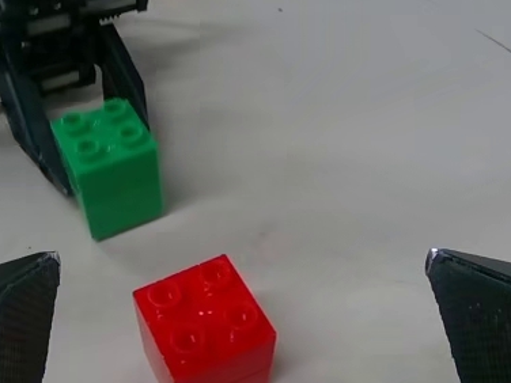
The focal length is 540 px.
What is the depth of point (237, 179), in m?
0.23
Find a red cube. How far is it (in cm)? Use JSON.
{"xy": [207, 333], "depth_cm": 14.7}
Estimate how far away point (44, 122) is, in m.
0.22
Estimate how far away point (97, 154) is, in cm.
19.2
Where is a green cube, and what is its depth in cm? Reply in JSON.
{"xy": [108, 146], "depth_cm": 19.8}
